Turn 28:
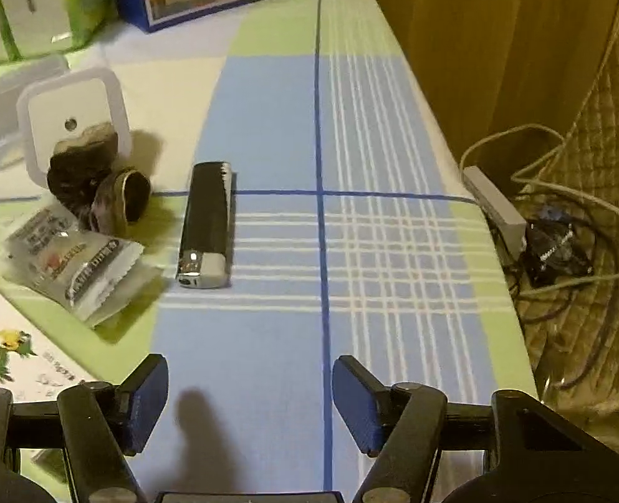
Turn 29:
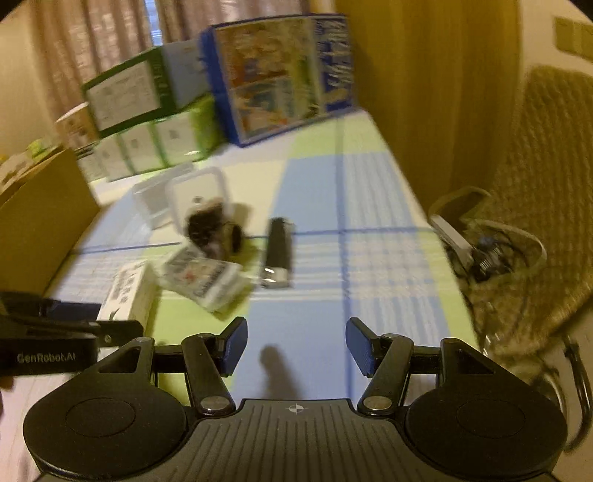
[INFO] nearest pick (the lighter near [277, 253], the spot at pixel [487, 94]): The lighter near [277, 253].
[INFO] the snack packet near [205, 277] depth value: 21.4 cm.
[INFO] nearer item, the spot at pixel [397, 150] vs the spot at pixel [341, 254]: The spot at pixel [341, 254].
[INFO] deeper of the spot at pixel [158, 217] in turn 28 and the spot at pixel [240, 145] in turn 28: The spot at pixel [240, 145] in turn 28.
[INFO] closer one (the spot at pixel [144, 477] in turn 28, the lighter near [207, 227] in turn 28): The spot at pixel [144, 477] in turn 28.
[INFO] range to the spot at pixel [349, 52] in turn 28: 37.8 cm.
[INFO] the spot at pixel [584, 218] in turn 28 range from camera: 65.8 cm.
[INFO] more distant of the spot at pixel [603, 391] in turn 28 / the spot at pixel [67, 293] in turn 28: The spot at pixel [603, 391] in turn 28.
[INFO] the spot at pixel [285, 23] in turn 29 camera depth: 35.3 cm.
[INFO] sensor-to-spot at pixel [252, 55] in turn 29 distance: 36.5 cm.
